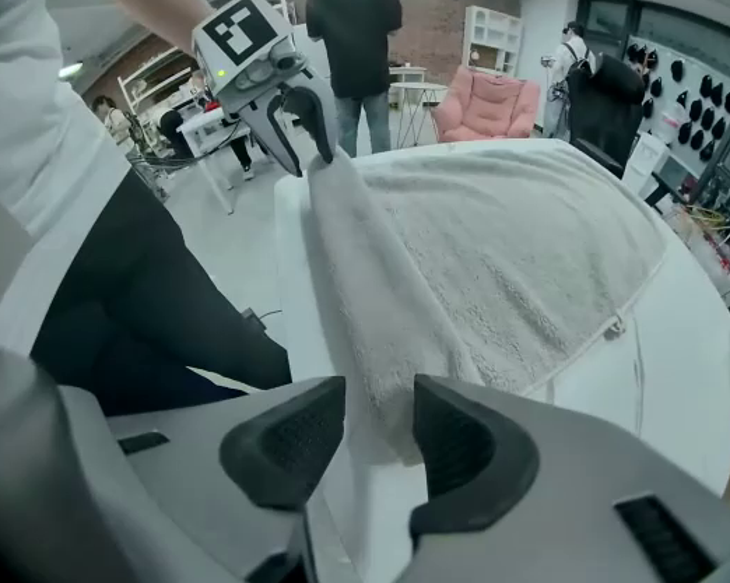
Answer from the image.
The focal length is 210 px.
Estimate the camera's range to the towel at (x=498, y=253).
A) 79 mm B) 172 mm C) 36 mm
B) 172 mm
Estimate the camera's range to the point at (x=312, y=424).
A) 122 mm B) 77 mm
B) 77 mm
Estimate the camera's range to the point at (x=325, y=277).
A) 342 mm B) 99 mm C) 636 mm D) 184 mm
D) 184 mm
